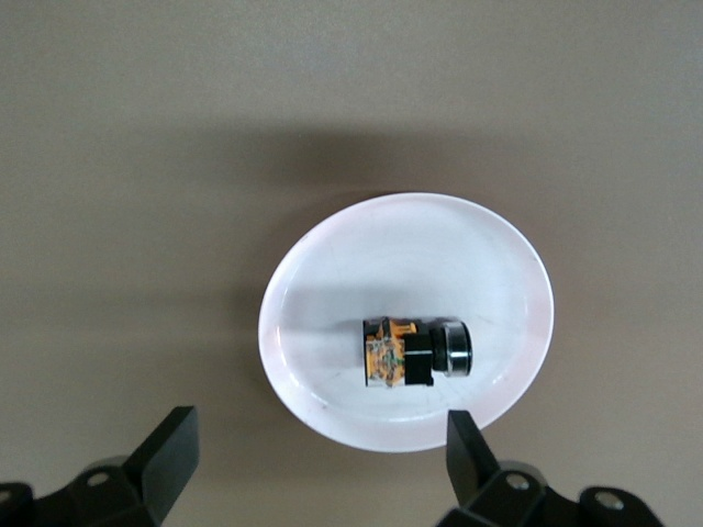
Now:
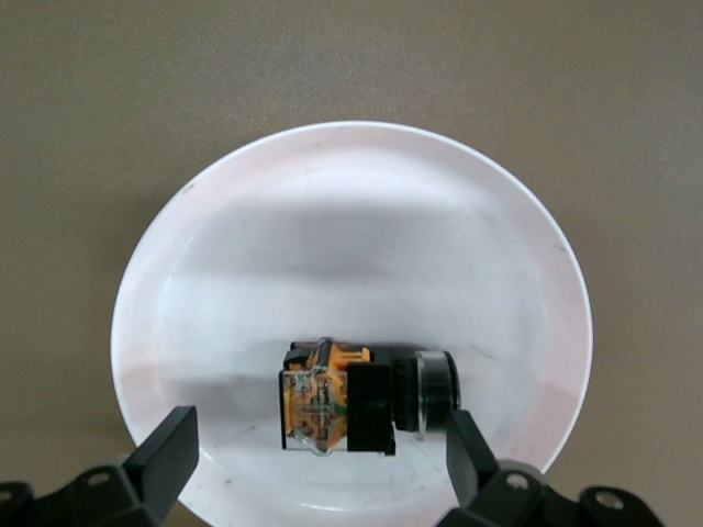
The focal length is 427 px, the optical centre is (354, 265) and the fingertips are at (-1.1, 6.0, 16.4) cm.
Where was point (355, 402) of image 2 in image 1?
[409, 357]
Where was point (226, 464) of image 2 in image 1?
[323, 397]
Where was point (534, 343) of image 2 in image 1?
[517, 312]
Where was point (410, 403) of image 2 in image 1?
[442, 355]
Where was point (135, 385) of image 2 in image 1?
[270, 354]
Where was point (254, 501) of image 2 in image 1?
[341, 418]
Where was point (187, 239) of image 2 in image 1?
[298, 264]
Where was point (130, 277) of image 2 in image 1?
[267, 292]
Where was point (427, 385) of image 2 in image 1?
[452, 344]
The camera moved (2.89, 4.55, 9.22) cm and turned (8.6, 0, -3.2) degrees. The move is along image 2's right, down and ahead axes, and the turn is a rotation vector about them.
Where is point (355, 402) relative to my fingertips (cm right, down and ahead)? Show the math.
Match in image 1: (409, 357)
Lens distortion: small
With the camera's turn undone = (409, 357) rotated by (-8.6, 0, 3.2) degrees = (404, 430)
Parallax in x = 404 - 355 = 49 px
Pixels from centre = 404 - 354 = 50 px
Depth = (focal length × move right - pixels from centre × move ahead) / parallax = (427 × 2.89 - 50 × 9.22) / 49 = (1234.03 - 461) / 49 = 773.03 / 49 = 15.8 cm
Right of the camera = (x - centre x) × depth / focal length = (355 - 354) × 15.8 / 427 = 0.0 cm
Down from the camera = (y - centre y) × depth / focal length = (402 - 265) × 15.8 / 427 = 5.1 cm
From the fingertips = (right, down, depth) - fingertips = (0.0, 5.1, 15.8) - (-1.1, 6.0, 16.4) = (1.1, -0.9, -0.6) cm
Between the fingers? yes
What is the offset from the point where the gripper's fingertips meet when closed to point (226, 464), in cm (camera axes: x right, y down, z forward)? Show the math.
Match in image 1: (323, 397)
Lens distortion: small
With the camera's turn undone = (323, 397) rotated by (-8.6, 0, 3.2) degrees = (311, 469)
Parallax in x = 311 - 226 = 85 px
Pixels from centre = 311 - 354 = -43 px
Depth = (focal length × move right - pixels from centre × move ahead) / parallax = (427 × 2.89 - (-43) × 9.22) / 85 = (1234.03 - (-396.46)) / 85 = 1630.49 / 85 = 19.2 cm
Right of the camera ≈ -5.8 cm
Down from the camera ≈ 9.1 cm
From the fingertips = (right, down, depth) - fingertips = (-5.8, 9.1, 19.2) - (-1.1, 6.0, 16.4) = (-4.7, 3.1, 2.8) cm
Between the fingers? no
